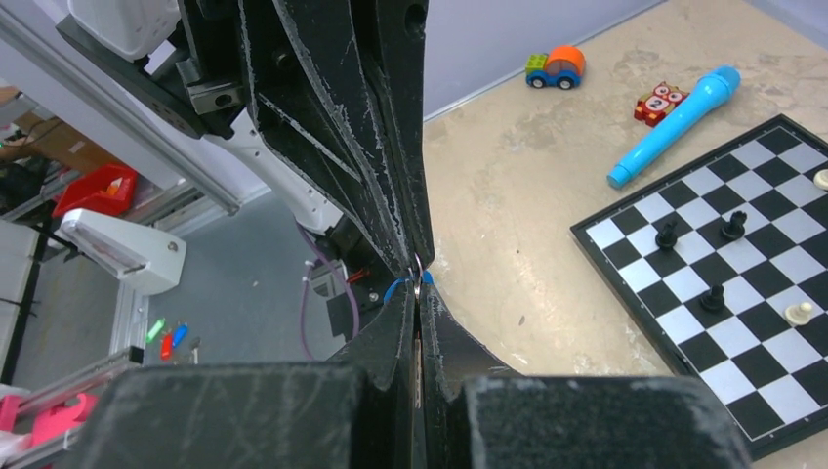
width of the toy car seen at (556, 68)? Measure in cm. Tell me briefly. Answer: The toy car seen at (556, 68) measures 6.0 centimetres across.
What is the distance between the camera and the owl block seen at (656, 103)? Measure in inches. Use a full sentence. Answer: From the viewpoint of this photo, the owl block seen at (656, 103) is 25.1 inches away.
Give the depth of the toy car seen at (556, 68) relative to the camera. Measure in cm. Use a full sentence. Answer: The distance from the camera to the toy car seen at (556, 68) is 72.0 centimetres.
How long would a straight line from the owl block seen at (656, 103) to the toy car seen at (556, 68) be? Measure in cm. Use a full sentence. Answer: distance from the owl block seen at (656, 103) to the toy car seen at (556, 68) is roughly 17.3 centimetres
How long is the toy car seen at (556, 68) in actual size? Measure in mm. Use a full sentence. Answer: The longest visible dimension of the toy car seen at (556, 68) is 97 millimetres.
